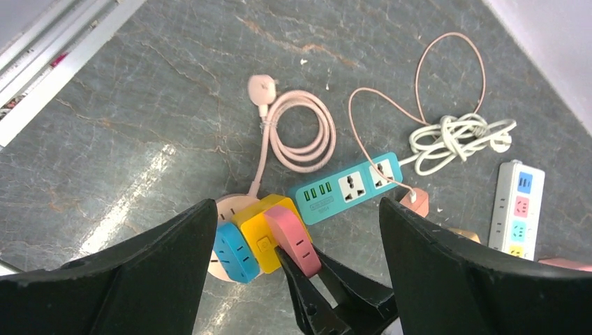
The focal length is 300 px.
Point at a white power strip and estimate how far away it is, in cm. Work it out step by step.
Location: (521, 178)
Opposite edges: (494, 206), (540, 212)
Apparent size = √((540 − 494)² + (212 − 206)²) = 46 px
Actual size ≈ 8.3 cm
Distance = focal length × actual size / apparent size = 300 × 8.3 / 46 = 54.1 cm
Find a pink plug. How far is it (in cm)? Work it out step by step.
Location: (288, 232)
Opposite edges: (274, 205), (312, 276)
Apparent size = √((312 − 274)² + (276 − 205)²) = 81 px
Actual size ≈ 6.8 cm
Distance = focal length × actual size / apparent size = 300 × 6.8 / 81 = 25.2 cm
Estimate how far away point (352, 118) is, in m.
0.43
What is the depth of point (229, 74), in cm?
37.4
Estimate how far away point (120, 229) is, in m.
0.33
